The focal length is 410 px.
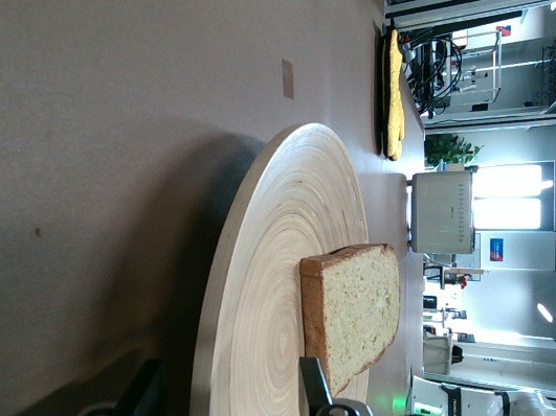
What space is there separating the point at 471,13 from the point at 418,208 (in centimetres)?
55.0

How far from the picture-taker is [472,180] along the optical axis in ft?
3.955

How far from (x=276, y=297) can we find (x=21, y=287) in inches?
6.68

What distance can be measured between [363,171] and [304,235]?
0.339 m

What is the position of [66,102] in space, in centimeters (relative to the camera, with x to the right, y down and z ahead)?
(-7.2, -3.6, 13.5)

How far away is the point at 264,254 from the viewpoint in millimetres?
242

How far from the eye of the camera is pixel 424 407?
3.854 ft

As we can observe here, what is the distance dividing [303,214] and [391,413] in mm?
765

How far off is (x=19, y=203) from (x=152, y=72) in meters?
0.086

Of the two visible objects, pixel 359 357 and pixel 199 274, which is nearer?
pixel 199 274

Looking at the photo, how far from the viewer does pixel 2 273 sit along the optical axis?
113mm

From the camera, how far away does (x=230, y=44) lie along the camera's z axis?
0.244 meters

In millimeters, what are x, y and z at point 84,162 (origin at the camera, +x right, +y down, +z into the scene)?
(-69, -16, 142)

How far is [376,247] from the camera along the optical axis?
37.2cm

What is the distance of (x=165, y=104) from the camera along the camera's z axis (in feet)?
0.611

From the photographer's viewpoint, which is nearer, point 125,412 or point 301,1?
point 125,412

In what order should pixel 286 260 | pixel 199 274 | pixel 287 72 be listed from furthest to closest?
pixel 287 72, pixel 286 260, pixel 199 274

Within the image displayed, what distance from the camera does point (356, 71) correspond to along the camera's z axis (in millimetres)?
580

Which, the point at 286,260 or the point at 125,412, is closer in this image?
the point at 125,412

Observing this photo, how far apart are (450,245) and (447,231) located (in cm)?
4.0

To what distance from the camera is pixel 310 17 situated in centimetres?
38.7

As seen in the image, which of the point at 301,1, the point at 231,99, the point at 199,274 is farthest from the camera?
the point at 301,1

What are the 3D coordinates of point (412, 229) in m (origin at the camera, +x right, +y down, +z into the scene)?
(0.399, 0.065, 1.228)
